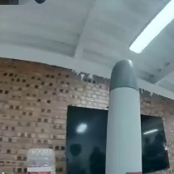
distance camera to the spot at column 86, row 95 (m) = 1.92
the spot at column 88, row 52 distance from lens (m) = 2.44
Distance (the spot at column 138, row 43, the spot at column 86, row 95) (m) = 1.05
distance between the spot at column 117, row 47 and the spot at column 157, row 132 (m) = 1.66
